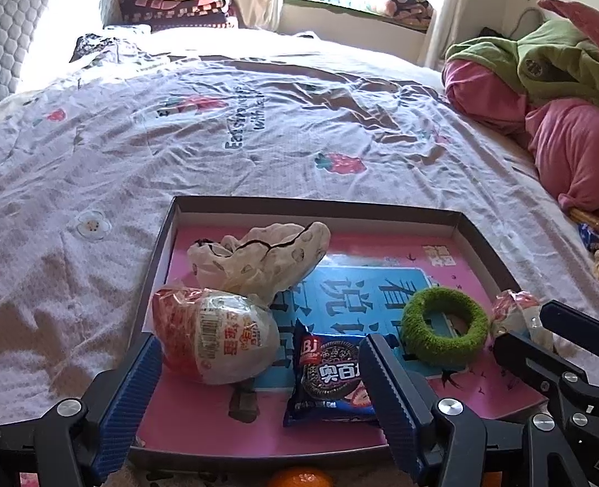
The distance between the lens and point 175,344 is 17 cm.
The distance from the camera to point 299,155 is 45 cm.
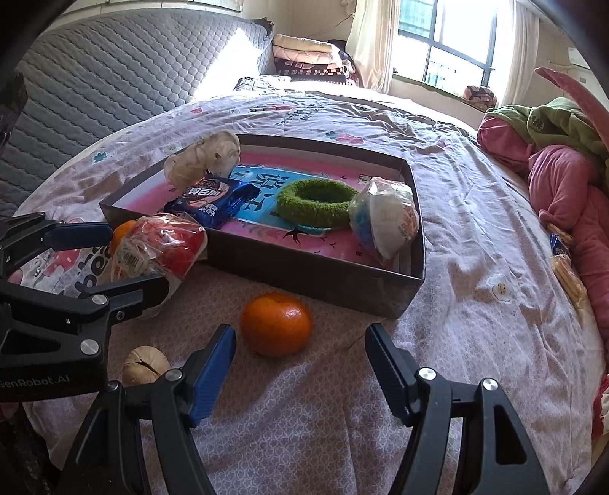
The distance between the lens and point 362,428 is 10 cm.
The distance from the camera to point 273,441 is 9 cm.
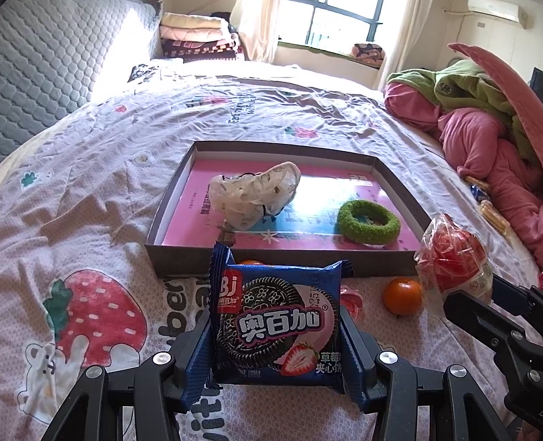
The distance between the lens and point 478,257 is 11 cm.
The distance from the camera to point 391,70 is 227 cm.
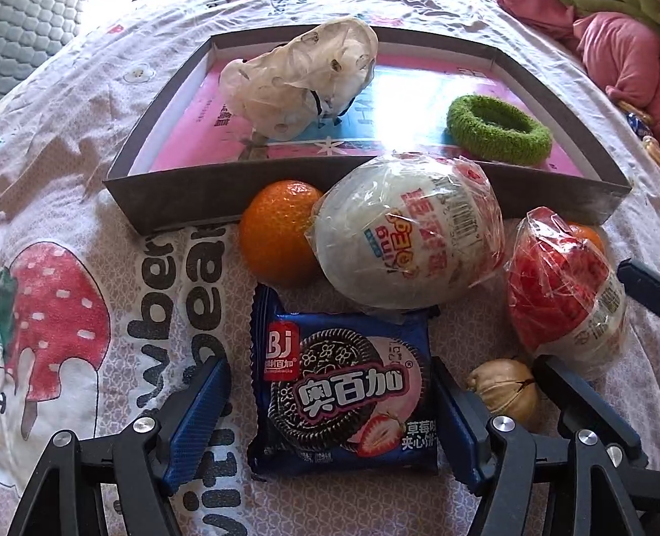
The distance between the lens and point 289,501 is 9 cm.
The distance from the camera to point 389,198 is 8 cm.
